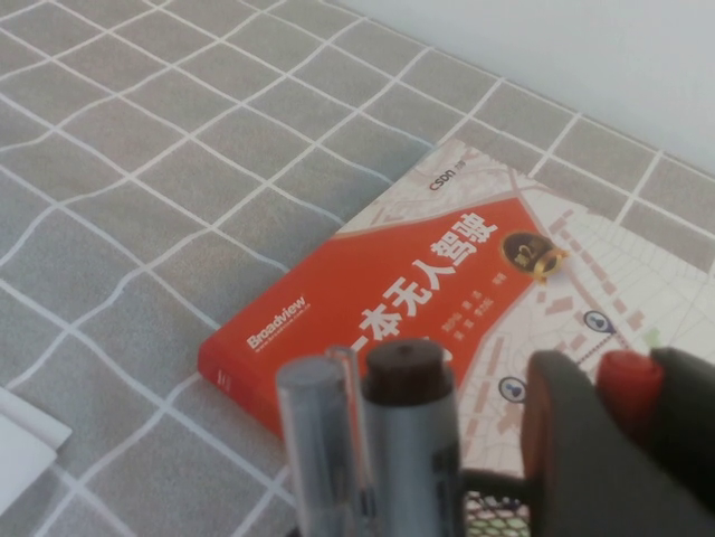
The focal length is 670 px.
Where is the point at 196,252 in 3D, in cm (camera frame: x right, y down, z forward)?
(-6.2, -1.0, 27.3)

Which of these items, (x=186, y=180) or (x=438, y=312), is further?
(x=186, y=180)

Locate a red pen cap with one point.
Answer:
[626, 386]

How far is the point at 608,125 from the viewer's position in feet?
1.271

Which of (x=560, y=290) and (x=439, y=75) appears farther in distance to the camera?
(x=439, y=75)

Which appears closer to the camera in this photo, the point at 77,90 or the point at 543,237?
the point at 543,237

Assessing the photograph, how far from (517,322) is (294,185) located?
12.0cm

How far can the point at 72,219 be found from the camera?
276mm

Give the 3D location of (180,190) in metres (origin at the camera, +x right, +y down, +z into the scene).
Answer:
(-0.073, -0.037, 0.296)

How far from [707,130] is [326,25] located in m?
0.221

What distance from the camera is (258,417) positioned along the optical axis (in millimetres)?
224

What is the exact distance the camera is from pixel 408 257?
0.266 metres

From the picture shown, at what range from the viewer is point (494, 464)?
216 millimetres

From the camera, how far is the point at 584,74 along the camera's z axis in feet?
1.249

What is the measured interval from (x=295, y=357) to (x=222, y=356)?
0.079 feet

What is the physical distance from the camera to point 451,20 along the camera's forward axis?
1.336ft

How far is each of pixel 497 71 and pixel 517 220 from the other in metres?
0.157

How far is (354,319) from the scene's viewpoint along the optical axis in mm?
243
